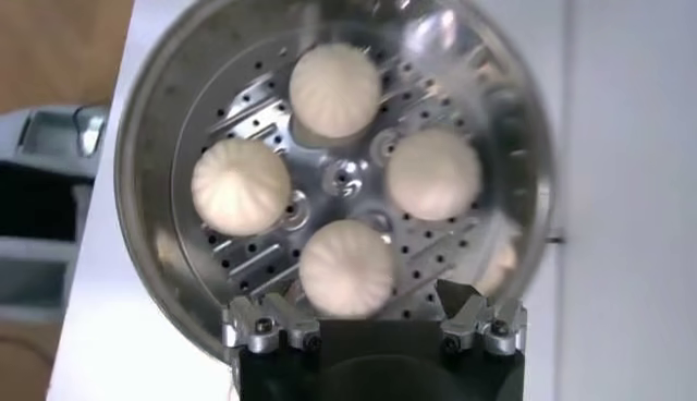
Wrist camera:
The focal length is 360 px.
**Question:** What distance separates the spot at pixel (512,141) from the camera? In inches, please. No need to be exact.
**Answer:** approx. 11 inches

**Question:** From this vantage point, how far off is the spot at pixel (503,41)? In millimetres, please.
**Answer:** approx. 254 millimetres

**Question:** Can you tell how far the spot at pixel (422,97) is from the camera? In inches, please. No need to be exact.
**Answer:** approx. 13 inches

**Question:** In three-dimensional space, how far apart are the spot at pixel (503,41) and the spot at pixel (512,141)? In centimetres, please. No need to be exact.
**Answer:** approx. 7 centimetres

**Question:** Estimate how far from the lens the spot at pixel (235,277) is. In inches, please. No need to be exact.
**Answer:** approx. 12 inches

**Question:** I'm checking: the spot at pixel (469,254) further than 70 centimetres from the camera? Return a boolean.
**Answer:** false

